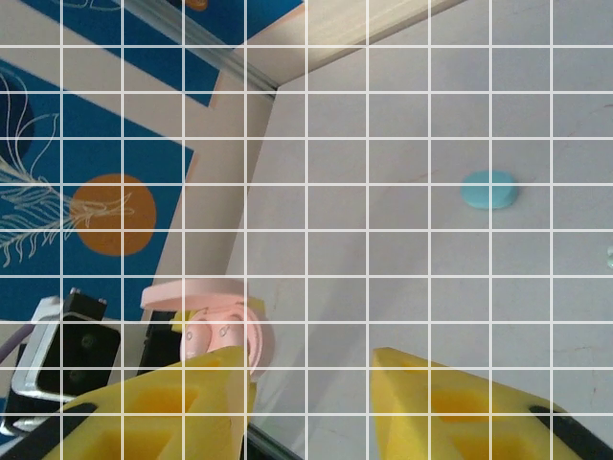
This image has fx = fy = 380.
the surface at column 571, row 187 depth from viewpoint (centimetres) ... 38.1
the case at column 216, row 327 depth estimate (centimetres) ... 19.3
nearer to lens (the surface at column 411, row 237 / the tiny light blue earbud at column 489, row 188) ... tiny light blue earbud at column 489, row 188
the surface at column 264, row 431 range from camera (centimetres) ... 59.1
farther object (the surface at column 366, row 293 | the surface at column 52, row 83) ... surface at column 52, row 83
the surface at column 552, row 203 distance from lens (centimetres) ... 38.9
